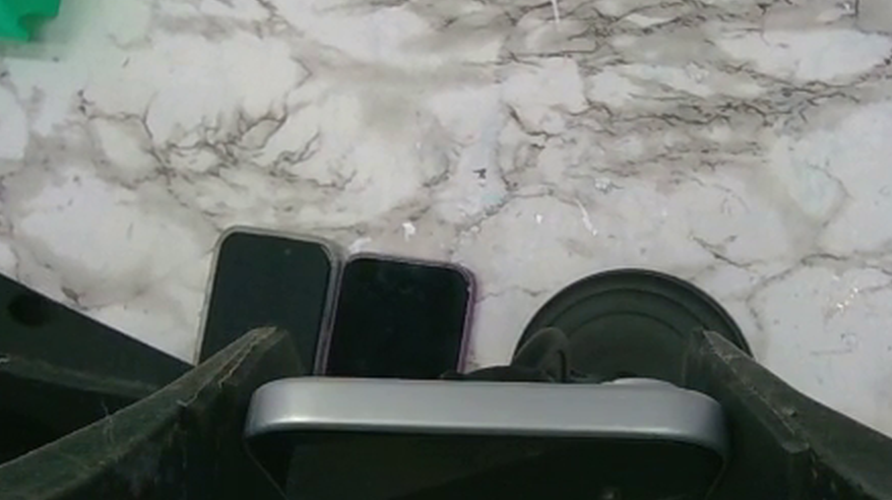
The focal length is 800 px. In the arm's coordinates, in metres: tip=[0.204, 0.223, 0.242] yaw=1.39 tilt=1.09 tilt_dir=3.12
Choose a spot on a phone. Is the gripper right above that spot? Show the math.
Phone: pixel (484, 488)
Going straight down, the gripper lands at: (657, 387)
Gap right in the picture ≈ 0.005 m (as if seen from straight overhead; perspective puts the point's pixel left of the landing spot)
Gap up in the picture ≈ -0.023 m
Picture right, in the arm's axes = (cos(yaw), sin(yaw)) = (cos(1.39), sin(1.39)) = (0.180, 0.984)
Picture up, in the arm's axes = (-sin(yaw), cos(yaw)) = (-0.984, 0.180)
Move = gap right × picture right + gap up × picture up = 0.005 × (0.180, 0.984) + (-0.023) × (-0.984, 0.180) = (0.024, 0.001) m
Target = tip + move = (0.204, 0.223) + (0.024, 0.001) = (0.228, 0.224) m
Length of the move = √(0.024² + 0.001²) = 0.024 m
Lined up (within 0.02 m)? 0.024 ≥ 0.02, so no
